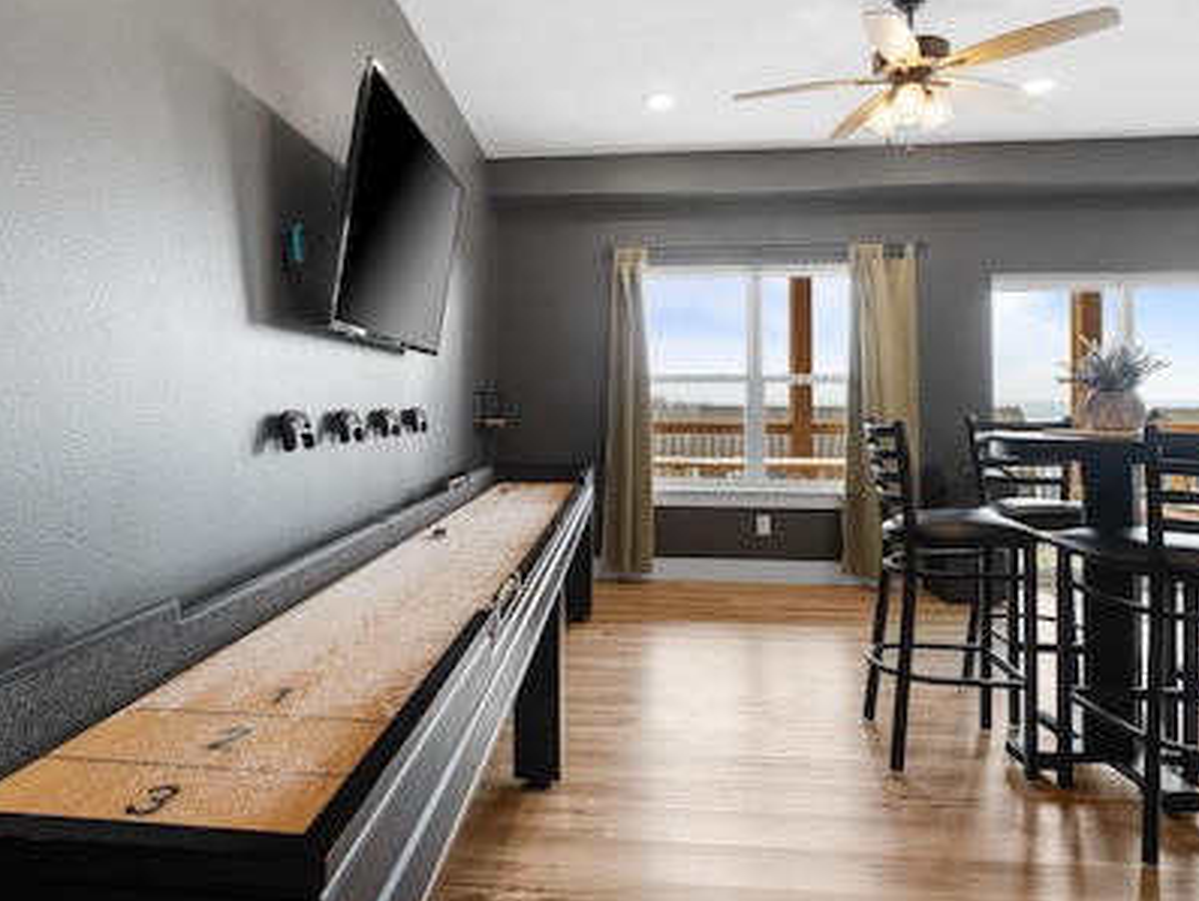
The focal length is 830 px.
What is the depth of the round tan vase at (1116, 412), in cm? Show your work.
Opposite edges: (1078, 412), (1147, 412)
Actual size ≈ 23.0 cm
Size in pixels = 1147 − 1078 = 69 px
Distance from the camera = focal length × actual size ÷ size in pixels = 830 × 23.0 ÷ 69 = 276.7 cm
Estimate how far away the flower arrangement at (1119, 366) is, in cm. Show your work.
Opposite edges: (1062, 368), (1167, 367)
Actual size ≈ 35.2 cm
Size in pixels = √((1167 − 1062)² + (368 − 367)²) = 105 px
Distance from the camera = focal length × actual size ÷ size in pixels = 830 × 35.2 ÷ 105 = 278.2 cm
